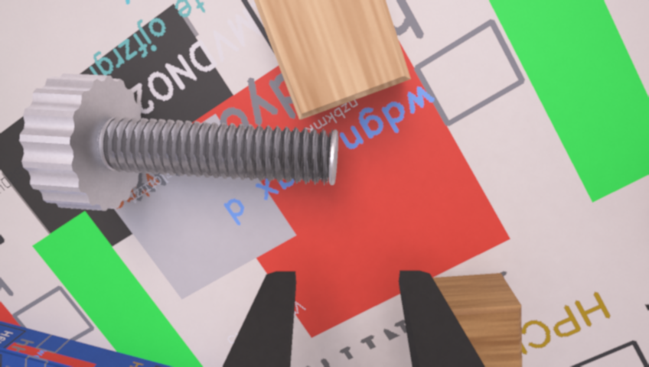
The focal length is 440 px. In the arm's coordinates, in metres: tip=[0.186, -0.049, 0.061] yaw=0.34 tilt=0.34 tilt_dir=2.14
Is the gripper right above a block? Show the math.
Block: at (333, 50)
Where the gripper would land: (351, 235)
Offset right in the image ≈ -0.004 m
Offset up in the image ≈ 0.059 m
Image right, in the arm's axes = (cos(yaw), sin(yaw)) = (cos(0.34), sin(0.34)) = (0.943, 0.333)
Image up, in the arm's axes = (-sin(yaw), cos(yaw)) = (-0.333, 0.943)
Move = offset right × image right + offset up × image up = -0.004 × (0.943, 0.333) + 0.059 × (-0.333, 0.943) = (-0.023, 0.054) m
Target = tip + move = (0.186, -0.049) + (-0.023, 0.054) = (0.163, 0.005) m
Distance to move = √((-0.023)² + 0.054²) = 0.059 m
Lined up (within 0.02 m)? 0.059 ≥ 0.02, so no
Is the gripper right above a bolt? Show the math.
Bolt: at (105, 145)
Where the gripper would land: (351, 235)
Offset right in the image ≈ -0.065 m
Offset up in the image ≈ 0.035 m
Image right, in the arm's axes = (cos(yaw), sin(yaw)) = (cos(0.34), sin(0.34)) = (0.943, 0.333)
Image up, in the arm's axes = (-sin(yaw), cos(yaw)) = (-0.333, 0.943)
Move = offset right × image right + offset up × image up = -0.065 × (0.943, 0.333) + 0.035 × (-0.333, 0.943) = (-0.073, 0.011) m
Target = tip + move = (0.186, -0.049) + (-0.073, 0.011) = (0.113, -0.038) m
Distance to move = √((-0.073)² + 0.011²) = 0.074 m
Lined up (within 0.02 m)? 0.074 ≥ 0.02, so no
